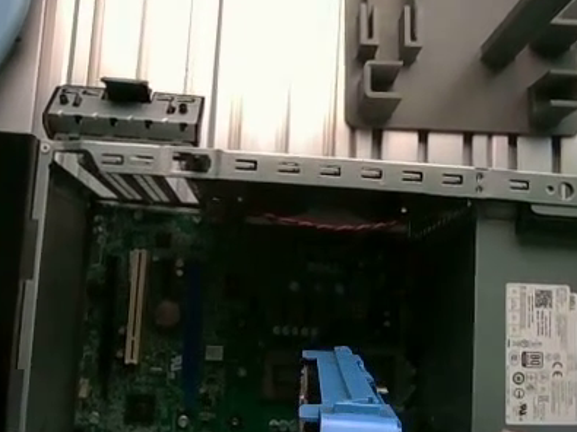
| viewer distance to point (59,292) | 37.5 cm |
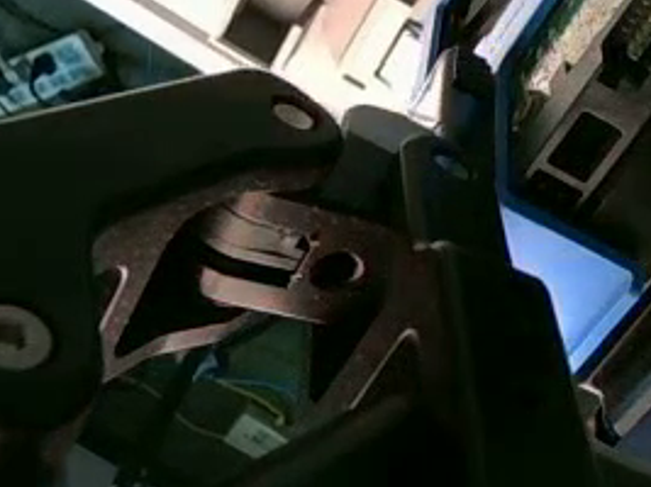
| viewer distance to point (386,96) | 51.2 cm |
